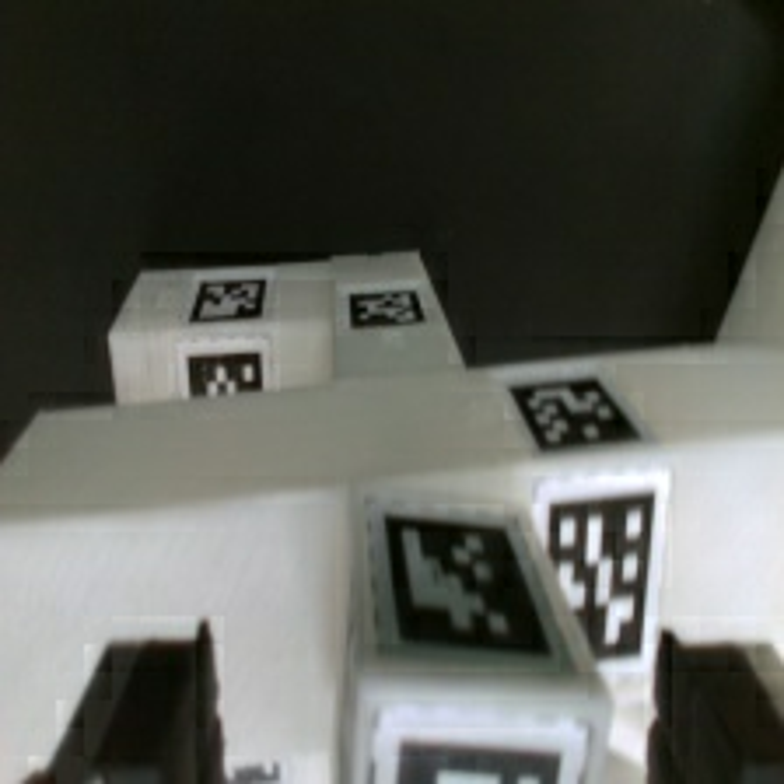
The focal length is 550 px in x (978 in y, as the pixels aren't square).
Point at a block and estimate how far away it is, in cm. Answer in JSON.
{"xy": [467, 659], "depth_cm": 6.8}
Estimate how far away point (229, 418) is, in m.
0.110
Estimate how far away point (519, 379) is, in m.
0.121
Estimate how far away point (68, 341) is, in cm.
18.0
